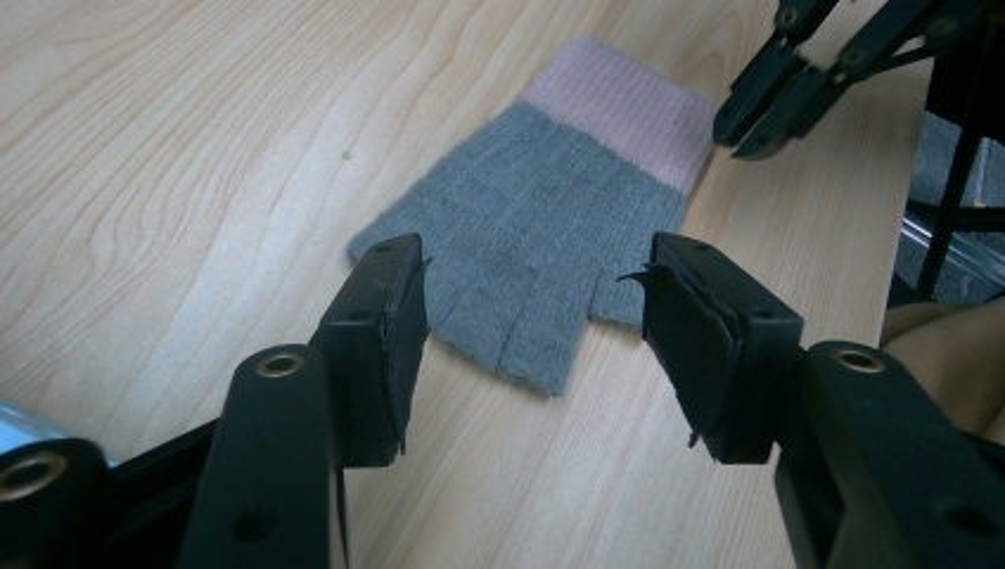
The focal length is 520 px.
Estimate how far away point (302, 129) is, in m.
0.209
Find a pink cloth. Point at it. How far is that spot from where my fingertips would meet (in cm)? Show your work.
Where the fingertips would meet: pixel (525, 262), depth ~ 10.8 cm
Pink cloth: pixel (600, 93), depth ~ 24.1 cm
Forward = object depth - fingertip depth = 24.1 - 10.8 = 13.3 cm
Right of the fingertips ~ 4.1 cm
Down from the fingertips ~ -8.5 cm
Distance = sqrt(forward**2 + right**2 + down**2) = sqrt(13.3**2 + 4.1**2 + (-8.5)**2) = 16.3 cm
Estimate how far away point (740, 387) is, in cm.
7.8
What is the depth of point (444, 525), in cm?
16.4
